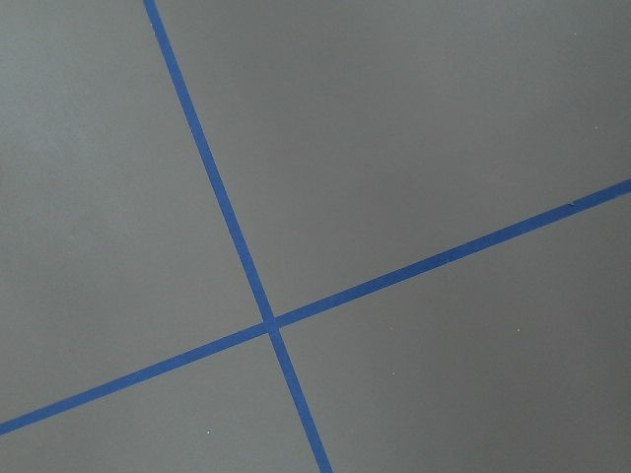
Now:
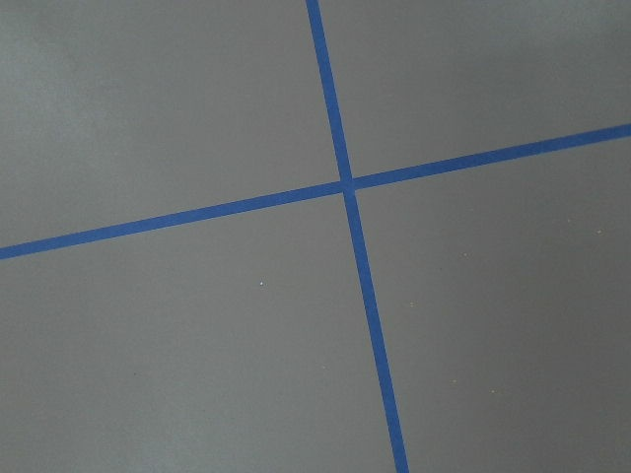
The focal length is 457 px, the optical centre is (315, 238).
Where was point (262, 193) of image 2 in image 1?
[194, 346]
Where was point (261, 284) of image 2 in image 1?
[208, 433]
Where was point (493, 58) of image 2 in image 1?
[384, 181]
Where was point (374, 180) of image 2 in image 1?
[295, 316]
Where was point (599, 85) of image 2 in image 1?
[491, 187]
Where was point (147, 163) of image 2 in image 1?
[84, 335]
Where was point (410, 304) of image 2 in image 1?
[352, 430]
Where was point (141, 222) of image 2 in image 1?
[88, 391]
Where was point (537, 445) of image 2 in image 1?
out of view
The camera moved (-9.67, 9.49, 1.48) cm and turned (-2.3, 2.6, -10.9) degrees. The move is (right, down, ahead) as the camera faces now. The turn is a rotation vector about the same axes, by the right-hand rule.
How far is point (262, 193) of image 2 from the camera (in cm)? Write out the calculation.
Match in image 1: (194, 346)
Lens distortion: small
Corrected for the turn = (194, 346) rotated by (2.3, -2.6, 10.9) degrees = (156, 301)
Disparity in y = 301 - 193 = 108 px
Pixels from centre = 301 - 238 = 63 px
Depth = (focal length · move down - pixels from centre · move ahead) / disparity = (457 · 9.49 - 63 · 1.48) / 108 = (4336.93 - 93.24) / 108 = 4243.69 / 108 = 39.3 cm
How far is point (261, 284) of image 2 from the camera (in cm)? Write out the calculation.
Match in image 1: (208, 433)
Lens distortion: small
Corrected for the turn = (208, 433) rotated by (2.3, -2.6, 10.9) degrees = (154, 389)
Disparity in x = 154 - 261 = -107 px
Pixels from centre = 154 - 315 = -161 px
Depth = (focal length · move right - pixels from centre · move ahead) / disparity = (457 · (-9.67) - (-161) · 1.48) / (-107) = (-4419.19 - (-238.28)) / (-107) = -4180.91 / (-107) = 39.1 cm
